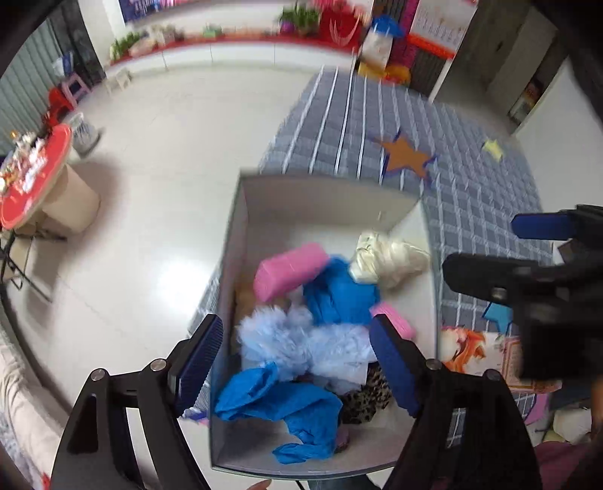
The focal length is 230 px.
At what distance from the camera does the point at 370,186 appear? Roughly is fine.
23 cm
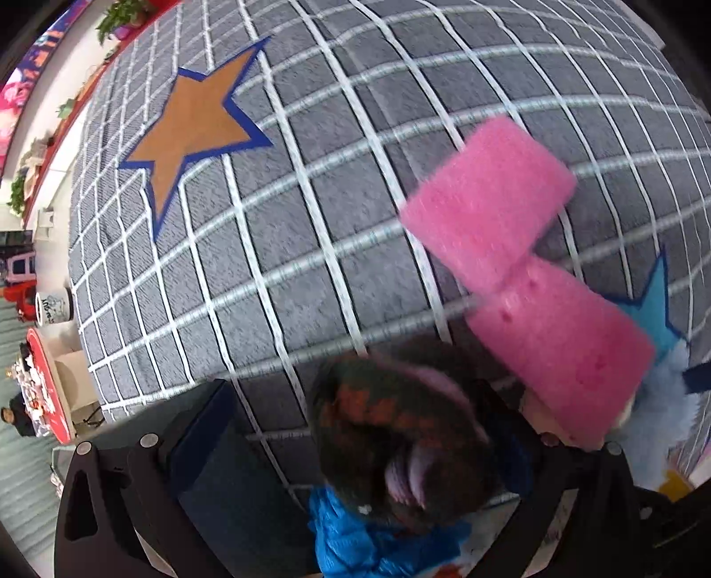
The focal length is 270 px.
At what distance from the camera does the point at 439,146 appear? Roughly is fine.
11 cm
